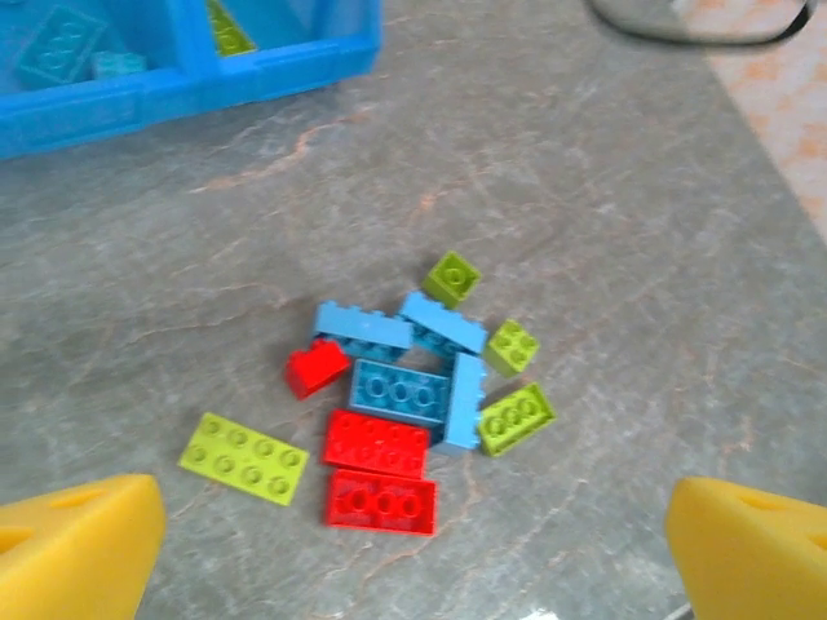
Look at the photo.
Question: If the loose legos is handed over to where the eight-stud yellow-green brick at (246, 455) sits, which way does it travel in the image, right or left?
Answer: left

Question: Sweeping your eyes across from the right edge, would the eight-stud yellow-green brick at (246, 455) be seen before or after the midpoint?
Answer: after

